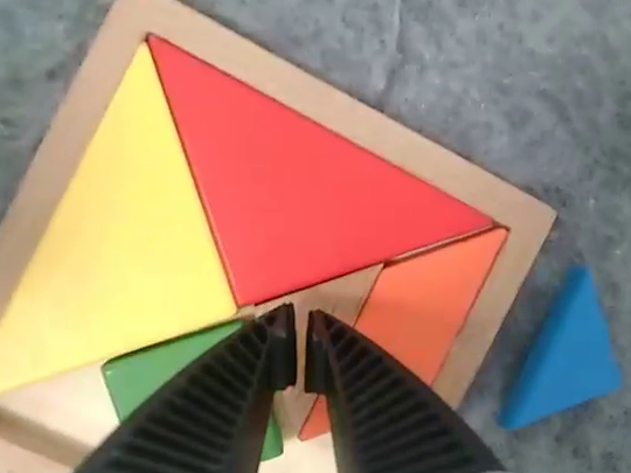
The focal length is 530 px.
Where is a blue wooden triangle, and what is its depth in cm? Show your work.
Position in the image: (563, 355)
Edges: (533, 341), (620, 384)
Apparent size = √((620 - 533)² + (384 - 341)²) = 97 px
True size ≈ 2.5 cm
Distance from the camera = focal length · true size / apparent size = 530 · 2.5 / 97 = 13.7 cm
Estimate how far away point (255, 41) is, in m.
0.137
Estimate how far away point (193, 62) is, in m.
0.126
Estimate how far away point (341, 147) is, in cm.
13.0
